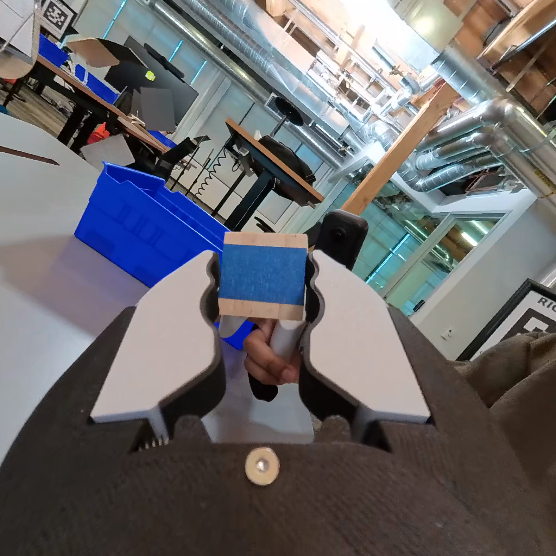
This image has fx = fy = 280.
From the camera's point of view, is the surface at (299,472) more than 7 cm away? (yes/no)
No.
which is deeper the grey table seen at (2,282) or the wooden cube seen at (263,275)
grey table
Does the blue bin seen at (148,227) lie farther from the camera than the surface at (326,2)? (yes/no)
No.
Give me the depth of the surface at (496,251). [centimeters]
286.7
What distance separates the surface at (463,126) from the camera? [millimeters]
2429
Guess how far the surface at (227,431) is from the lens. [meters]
0.257
